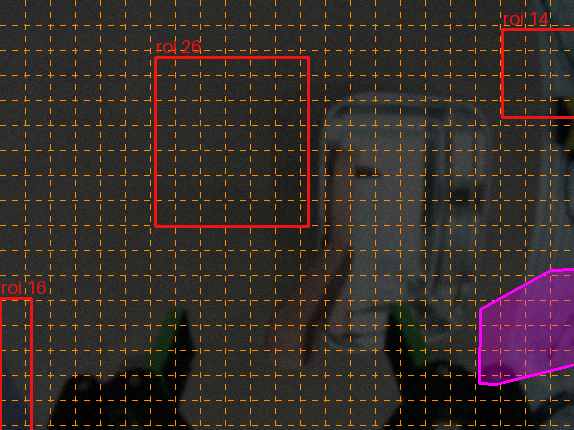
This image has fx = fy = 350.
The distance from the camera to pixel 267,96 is 9.9 in.
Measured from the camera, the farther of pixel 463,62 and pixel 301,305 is pixel 463,62.
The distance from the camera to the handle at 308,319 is 5.6 in.
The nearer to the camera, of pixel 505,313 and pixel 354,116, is pixel 354,116.
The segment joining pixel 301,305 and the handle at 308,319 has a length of 0.3 in.
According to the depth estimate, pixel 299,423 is 13.0 in from the camera.
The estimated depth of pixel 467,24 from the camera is 9.8 in.
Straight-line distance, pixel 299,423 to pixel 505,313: 10.0 in.
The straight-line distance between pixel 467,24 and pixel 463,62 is 1.5 in.
